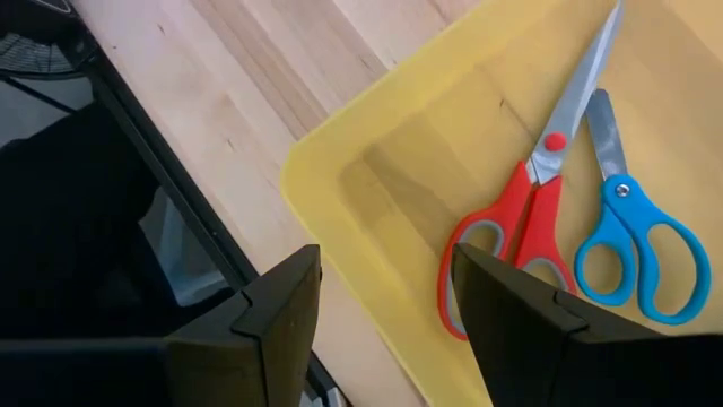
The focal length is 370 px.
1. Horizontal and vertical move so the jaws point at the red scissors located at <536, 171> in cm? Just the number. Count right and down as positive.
[8.3, -0.2]
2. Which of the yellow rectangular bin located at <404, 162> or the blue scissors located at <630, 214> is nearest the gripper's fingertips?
yellow rectangular bin
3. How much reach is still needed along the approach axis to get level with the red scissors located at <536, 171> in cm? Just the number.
9.3
